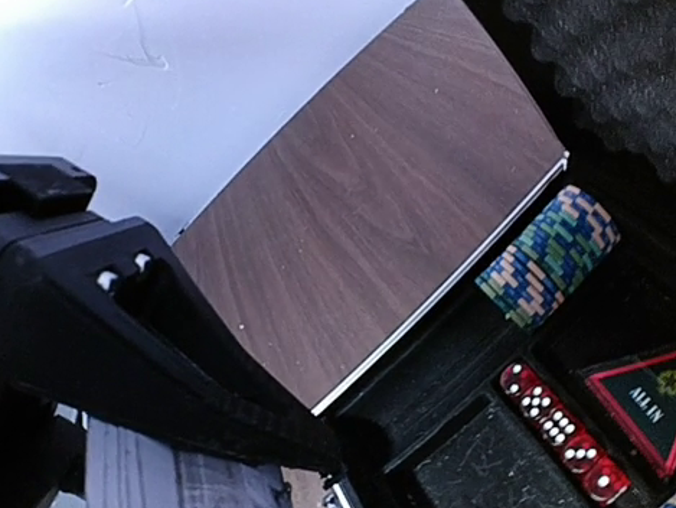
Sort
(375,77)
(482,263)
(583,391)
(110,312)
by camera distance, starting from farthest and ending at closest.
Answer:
(375,77), (482,263), (583,391), (110,312)

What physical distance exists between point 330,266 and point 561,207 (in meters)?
0.188

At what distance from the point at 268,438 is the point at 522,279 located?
0.160 m

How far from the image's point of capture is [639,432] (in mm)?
176

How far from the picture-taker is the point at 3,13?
1.315ft

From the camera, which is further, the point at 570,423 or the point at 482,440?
the point at 482,440

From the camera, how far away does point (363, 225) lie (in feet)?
1.195

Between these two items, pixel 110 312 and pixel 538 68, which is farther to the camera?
pixel 538 68

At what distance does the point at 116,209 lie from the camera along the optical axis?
57.8 centimetres

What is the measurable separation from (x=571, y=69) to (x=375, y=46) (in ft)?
1.118

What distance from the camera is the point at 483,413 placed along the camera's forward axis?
0.230 metres

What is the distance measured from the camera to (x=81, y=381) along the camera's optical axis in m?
0.072

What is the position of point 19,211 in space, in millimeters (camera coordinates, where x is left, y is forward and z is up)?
(63, 83, 9)

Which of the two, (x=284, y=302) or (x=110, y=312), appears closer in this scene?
(x=110, y=312)

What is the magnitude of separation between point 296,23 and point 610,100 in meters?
0.414

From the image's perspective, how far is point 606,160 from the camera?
0.214 meters

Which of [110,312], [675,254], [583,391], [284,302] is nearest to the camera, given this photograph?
[110,312]

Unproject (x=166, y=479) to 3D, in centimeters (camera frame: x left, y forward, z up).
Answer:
(2.9, 7.4, -3.8)

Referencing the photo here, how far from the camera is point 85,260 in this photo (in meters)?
0.080

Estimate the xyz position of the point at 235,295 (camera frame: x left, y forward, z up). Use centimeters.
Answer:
(9.0, 42.2, -3.6)

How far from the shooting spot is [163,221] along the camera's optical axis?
600 millimetres

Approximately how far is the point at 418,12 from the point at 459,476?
0.440m

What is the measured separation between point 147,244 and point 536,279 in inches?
6.75
